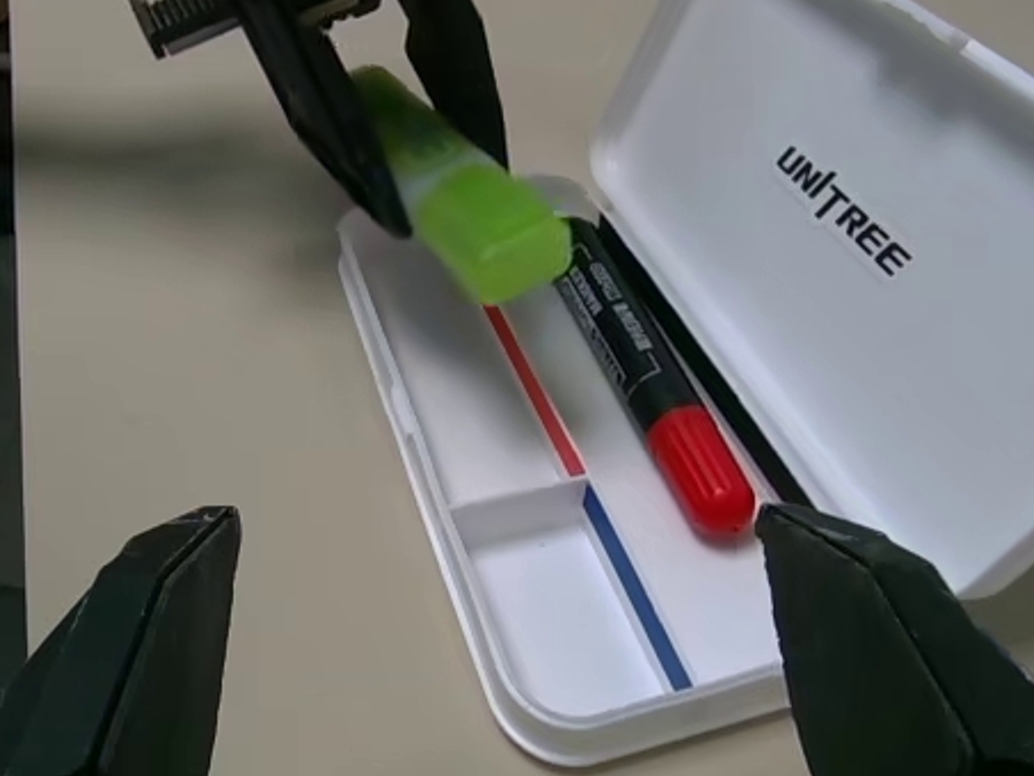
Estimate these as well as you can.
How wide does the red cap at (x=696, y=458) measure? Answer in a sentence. To fit around the red cap at (x=696, y=458), the fingers should spread 17 millimetres.
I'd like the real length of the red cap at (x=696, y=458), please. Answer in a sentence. The estimate for the length of the red cap at (x=696, y=458) is 35 millimetres.
